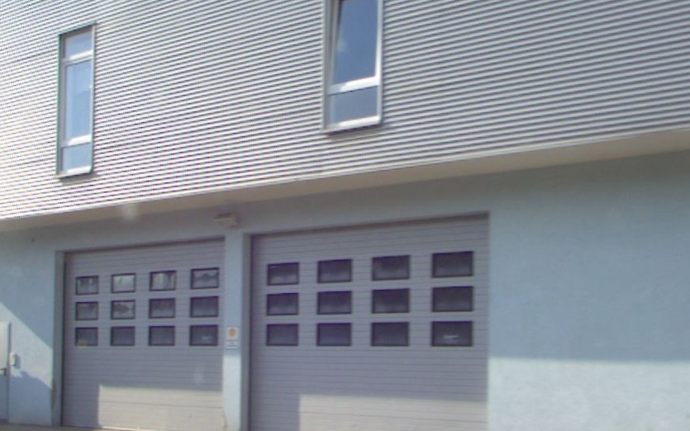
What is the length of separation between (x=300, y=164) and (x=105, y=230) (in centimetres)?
545

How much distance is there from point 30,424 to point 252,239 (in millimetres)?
6022

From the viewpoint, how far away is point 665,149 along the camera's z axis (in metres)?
10.7

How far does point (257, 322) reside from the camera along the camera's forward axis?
46.2 ft

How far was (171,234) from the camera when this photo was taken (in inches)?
591

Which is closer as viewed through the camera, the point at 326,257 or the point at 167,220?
the point at 326,257

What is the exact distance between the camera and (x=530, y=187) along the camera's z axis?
11656mm

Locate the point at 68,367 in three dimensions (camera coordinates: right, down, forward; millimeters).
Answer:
(-5754, 3017, 16377)

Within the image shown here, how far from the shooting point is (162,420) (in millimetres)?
14779

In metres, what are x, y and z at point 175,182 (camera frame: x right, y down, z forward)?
(-2.85, -0.52, 13.72)

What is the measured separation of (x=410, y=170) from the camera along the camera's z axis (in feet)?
39.1

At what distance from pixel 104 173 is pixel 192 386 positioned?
4015 mm

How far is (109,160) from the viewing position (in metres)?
14.6

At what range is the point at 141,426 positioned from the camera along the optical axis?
1504 centimetres

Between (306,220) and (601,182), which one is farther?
(306,220)

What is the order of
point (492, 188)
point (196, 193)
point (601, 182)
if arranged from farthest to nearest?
point (196, 193)
point (492, 188)
point (601, 182)

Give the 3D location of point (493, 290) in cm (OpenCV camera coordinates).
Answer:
(211, 104, 1168)

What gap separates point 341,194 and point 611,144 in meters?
4.39

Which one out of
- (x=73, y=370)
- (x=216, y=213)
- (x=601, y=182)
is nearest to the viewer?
(x=601, y=182)

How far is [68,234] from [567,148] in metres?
10.3

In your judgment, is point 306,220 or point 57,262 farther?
point 57,262

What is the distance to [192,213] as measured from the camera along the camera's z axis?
1483cm

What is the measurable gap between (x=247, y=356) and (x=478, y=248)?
4.45m
